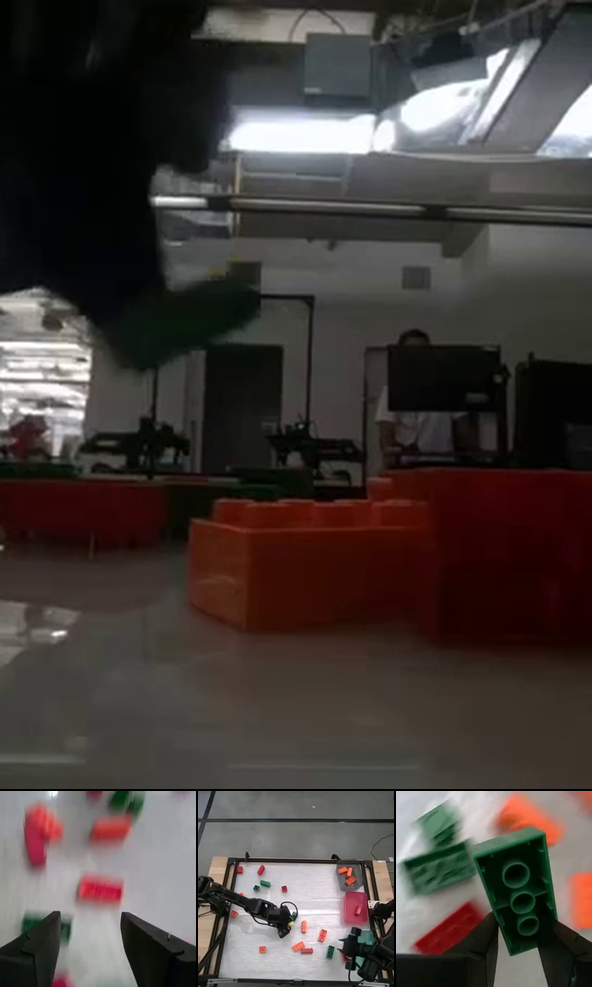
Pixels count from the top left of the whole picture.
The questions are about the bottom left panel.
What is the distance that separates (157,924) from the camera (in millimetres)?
289

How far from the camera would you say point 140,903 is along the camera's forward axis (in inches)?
11.57

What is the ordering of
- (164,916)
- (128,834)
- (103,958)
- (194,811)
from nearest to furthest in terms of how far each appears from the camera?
(103,958) < (164,916) < (128,834) < (194,811)

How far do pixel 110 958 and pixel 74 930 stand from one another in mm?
64

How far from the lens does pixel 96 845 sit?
30.9 centimetres

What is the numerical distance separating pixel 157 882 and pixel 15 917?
0.237m

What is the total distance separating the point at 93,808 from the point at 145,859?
138 mm

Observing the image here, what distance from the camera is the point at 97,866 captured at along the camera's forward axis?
0.296 m

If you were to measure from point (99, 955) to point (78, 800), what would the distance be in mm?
280

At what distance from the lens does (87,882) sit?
10.16 inches

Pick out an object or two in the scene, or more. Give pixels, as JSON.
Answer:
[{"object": "green block", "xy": [33, 924]}]

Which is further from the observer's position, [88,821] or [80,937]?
[88,821]

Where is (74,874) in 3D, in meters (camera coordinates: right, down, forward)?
(-0.039, -0.024, 0.281)

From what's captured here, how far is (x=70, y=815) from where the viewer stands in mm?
318

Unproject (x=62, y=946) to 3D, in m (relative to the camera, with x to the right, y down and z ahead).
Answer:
(-0.049, 0.081, 0.241)

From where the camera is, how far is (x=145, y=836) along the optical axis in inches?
13.55

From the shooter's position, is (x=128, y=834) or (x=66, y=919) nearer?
(x=66, y=919)

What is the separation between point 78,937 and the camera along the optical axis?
251 millimetres
